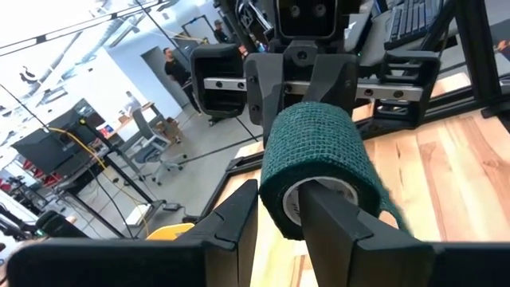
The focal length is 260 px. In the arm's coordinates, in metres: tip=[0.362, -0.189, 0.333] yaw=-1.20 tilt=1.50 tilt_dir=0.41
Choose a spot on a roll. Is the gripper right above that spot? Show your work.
Roll: pixel (314, 159)
Where the gripper would land: (281, 190)
Gap right in the picture ≈ 0.019 m
Gap up in the picture ≈ -0.004 m
Picture right, in the arm's axes = (cos(yaw), sin(yaw)) = (cos(-1.20), sin(-1.20)) = (0.362, -0.932)
Picture up, in the arm's axes = (-sin(yaw), cos(yaw)) = (0.932, 0.362)
Move = gap right × picture right + gap up × picture up = 0.019 × (0.362, -0.932) + (-0.004) × (0.932, 0.362) = (0.003, -0.019) m
Goal = tip + move = (0.362, -0.189) + (0.003, -0.019) = (0.365, -0.208) m
Distance to move = √(0.003² + (-0.019)²) = 0.019 m
Lined up (within 0.02 m)? 0.019 < 0.02, so yes
